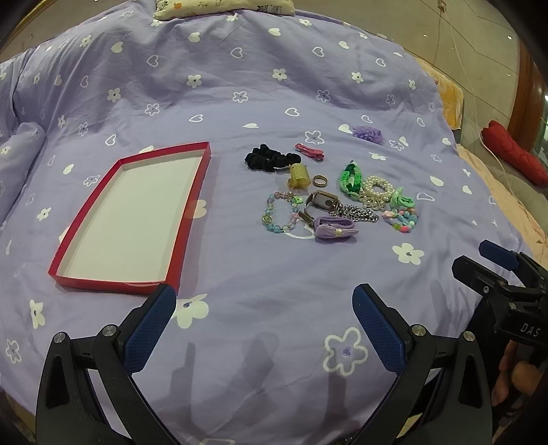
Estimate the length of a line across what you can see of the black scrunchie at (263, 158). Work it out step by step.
True size ≈ 8.8 cm
Edges: (247, 155), (300, 162)
Size in the image = √((300 - 247)² + (162 - 155)²) = 53 px
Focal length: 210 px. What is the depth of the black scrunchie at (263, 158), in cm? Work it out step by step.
Distance = focal length × true size / size in the image = 210 × 8.8 / 53 = 34.9 cm
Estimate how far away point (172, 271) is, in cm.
17.9
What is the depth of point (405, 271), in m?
0.19
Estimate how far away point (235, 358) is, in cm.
13.4
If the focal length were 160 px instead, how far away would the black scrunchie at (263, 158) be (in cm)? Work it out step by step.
Distance = focal length × true size / size in the image = 160 × 8.8 / 53 = 26.6 cm
